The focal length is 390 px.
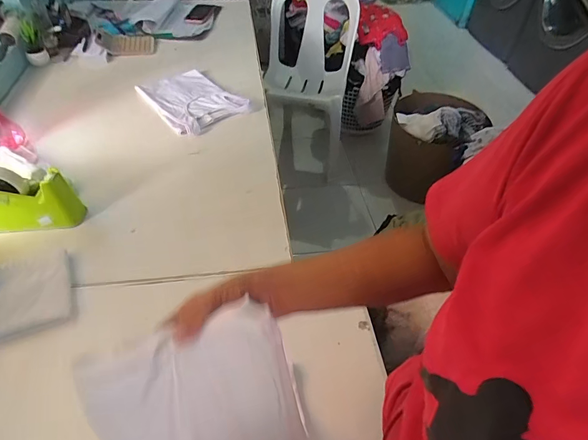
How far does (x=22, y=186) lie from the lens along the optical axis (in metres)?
0.686

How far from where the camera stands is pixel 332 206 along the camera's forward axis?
1.779 metres

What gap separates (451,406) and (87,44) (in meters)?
1.426

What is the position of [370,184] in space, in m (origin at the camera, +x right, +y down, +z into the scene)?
(0.348, -0.160, 1.783)

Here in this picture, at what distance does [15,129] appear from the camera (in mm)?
928

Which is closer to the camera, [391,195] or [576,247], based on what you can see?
[576,247]

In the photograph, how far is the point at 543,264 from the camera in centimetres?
22.6

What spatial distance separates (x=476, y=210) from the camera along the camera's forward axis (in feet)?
1.005

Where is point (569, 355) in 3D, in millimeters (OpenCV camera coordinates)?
(142, 70, 202)

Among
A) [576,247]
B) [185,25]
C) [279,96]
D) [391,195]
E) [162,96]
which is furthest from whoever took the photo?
[391,195]

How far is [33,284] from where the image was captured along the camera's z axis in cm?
62.9

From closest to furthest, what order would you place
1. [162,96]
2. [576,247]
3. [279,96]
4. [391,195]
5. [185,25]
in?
[576,247] < [162,96] < [185,25] < [279,96] < [391,195]

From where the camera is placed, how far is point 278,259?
2.925ft

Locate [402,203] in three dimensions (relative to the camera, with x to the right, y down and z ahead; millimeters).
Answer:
(502, -77, 1815)

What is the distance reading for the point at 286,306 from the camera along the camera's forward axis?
39.2cm

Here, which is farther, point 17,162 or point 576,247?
point 17,162

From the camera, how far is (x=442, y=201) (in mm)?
356

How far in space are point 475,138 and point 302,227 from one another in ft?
2.538

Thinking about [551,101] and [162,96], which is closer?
[551,101]

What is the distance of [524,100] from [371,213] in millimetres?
1415

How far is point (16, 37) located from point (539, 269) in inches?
58.57

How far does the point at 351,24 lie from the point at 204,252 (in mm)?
1216

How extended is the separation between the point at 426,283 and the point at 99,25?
1.523m
